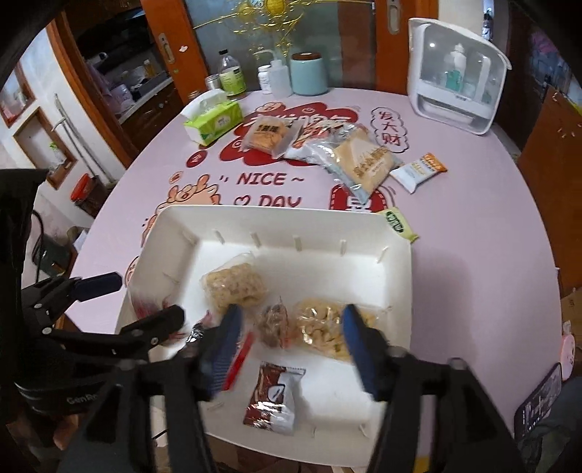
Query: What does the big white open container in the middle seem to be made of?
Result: White plastic
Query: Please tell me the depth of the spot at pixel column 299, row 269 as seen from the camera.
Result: 11.7 inches.
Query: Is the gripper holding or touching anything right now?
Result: The gripper doesn't seem to be holding anything; its blurry fingers are open over the white bin.
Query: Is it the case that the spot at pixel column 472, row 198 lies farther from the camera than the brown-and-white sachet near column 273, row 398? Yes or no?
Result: Yes.
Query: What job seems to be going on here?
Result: Sorting or picking packaged snacks
